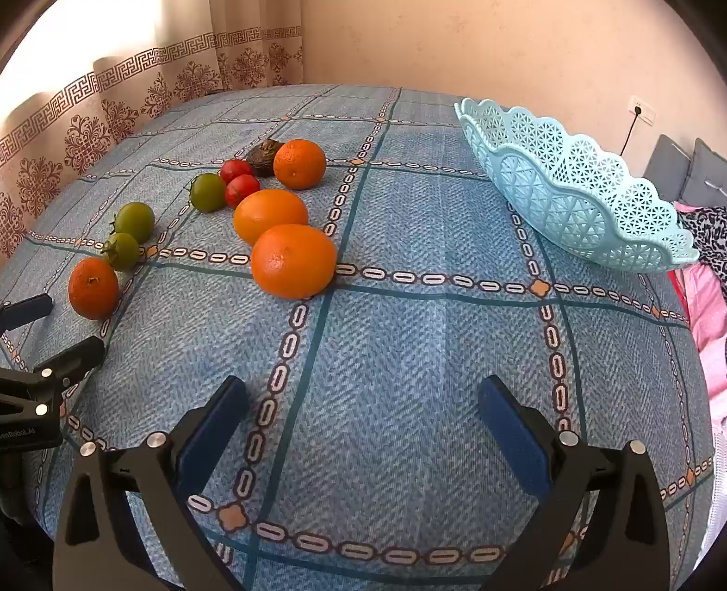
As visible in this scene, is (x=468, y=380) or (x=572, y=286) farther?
(x=572, y=286)

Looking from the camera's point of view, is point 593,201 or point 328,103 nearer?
point 593,201

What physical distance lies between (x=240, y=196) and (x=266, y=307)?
8.9cm

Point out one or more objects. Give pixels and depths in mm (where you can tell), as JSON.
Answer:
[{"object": "orange", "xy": [294, 260], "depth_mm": 122}, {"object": "cable", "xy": [639, 110]}, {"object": "light blue lattice basket", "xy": [581, 200], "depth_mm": 91}]

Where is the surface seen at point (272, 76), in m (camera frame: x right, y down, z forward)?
(-0.370, -0.902, 0.869)

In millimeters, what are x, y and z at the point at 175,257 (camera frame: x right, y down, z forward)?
(-121, -25, 154)

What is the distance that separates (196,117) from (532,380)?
54.3 centimetres

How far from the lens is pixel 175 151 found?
25.2 cm

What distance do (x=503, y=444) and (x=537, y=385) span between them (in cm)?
3.9

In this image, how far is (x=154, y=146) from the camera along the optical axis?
0.283 meters

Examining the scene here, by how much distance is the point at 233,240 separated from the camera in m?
0.165

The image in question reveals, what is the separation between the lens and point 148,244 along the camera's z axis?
0.165m

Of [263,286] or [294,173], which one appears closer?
[263,286]

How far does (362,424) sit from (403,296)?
0.213 feet

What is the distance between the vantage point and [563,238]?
0.422 feet

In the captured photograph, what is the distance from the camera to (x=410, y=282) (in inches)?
5.69

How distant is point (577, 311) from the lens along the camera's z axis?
0.410 feet

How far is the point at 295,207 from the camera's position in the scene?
0.146 metres
